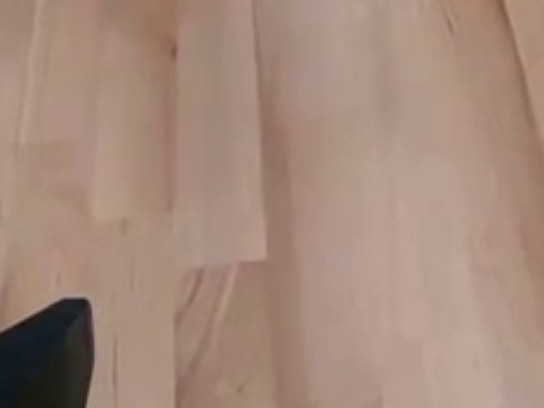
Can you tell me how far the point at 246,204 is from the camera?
1.275 feet

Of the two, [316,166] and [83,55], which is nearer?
[316,166]

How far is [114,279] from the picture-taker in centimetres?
38.2

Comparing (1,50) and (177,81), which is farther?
(1,50)

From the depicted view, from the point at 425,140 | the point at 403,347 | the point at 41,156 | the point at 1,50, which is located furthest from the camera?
the point at 1,50

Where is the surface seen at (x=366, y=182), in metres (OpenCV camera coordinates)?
(0.047, -0.011, 0.381)

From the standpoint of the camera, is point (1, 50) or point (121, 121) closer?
point (121, 121)

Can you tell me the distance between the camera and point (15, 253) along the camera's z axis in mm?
399

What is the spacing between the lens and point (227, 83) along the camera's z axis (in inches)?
16.76

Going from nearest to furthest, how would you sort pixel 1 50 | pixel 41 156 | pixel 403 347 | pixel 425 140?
pixel 403 347 < pixel 425 140 < pixel 41 156 < pixel 1 50

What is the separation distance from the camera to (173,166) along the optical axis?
1.333 ft

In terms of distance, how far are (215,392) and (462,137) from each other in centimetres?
17.4

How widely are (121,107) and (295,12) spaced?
4.49 inches

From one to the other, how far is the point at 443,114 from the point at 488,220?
6.3 cm

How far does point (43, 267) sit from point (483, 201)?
0.223 meters

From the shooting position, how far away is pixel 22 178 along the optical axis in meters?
0.421

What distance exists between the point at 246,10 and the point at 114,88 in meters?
0.090

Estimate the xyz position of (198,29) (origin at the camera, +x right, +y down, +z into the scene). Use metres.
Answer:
(-0.043, -0.103, 0.448)

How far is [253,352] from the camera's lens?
352mm

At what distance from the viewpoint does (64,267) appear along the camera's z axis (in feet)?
1.279

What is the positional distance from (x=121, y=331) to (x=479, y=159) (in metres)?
0.194

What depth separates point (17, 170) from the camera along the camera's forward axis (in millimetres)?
424

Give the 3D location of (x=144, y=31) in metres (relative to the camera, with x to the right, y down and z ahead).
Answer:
(-0.076, -0.103, 0.454)
